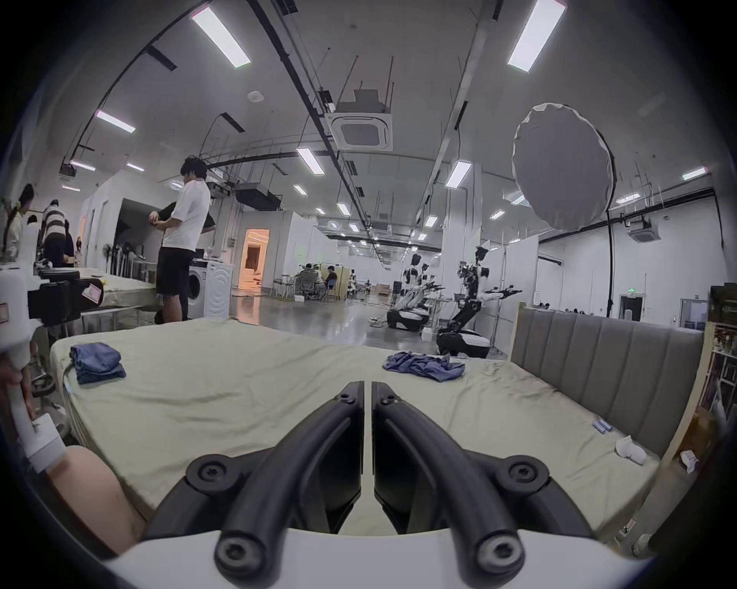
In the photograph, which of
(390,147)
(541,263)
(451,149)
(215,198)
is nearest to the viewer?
(390,147)

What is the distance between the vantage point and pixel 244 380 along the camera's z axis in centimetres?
57.1

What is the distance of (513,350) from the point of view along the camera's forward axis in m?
1.14

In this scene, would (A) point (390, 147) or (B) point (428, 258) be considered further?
(B) point (428, 258)

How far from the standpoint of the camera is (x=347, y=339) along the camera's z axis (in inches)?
128.46

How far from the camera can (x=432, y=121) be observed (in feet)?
14.16

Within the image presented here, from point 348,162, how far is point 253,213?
13.071ft

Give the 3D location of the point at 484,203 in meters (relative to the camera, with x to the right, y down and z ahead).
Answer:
(4.261, -3.377, 6.836)

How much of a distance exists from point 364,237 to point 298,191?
319.6 centimetres

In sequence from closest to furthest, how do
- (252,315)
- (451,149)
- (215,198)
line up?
(252,315), (451,149), (215,198)

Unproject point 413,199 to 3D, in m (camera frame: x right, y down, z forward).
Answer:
(1.847, -3.924, 8.354)

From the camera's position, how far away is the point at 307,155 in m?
4.03

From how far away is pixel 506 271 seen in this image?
3.14 meters

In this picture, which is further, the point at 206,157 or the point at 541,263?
the point at 541,263

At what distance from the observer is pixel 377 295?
8124 millimetres

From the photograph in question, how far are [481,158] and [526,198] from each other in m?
6.06

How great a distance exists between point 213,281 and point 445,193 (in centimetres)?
737.0

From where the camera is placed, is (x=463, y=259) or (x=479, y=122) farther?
(x=463, y=259)

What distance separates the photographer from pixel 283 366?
29.18 inches

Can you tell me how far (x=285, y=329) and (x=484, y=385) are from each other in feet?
9.98

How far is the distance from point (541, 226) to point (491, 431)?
9.95 meters

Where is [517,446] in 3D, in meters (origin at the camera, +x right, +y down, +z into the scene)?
(0.375, 0.382, 0.377)

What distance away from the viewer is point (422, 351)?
300.0 centimetres
